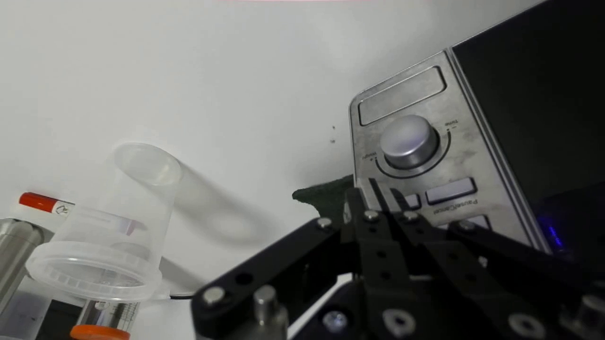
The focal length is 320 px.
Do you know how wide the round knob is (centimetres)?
Around 3.1 centimetres across.

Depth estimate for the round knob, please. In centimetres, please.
Its depth is about 18.3 centimetres.

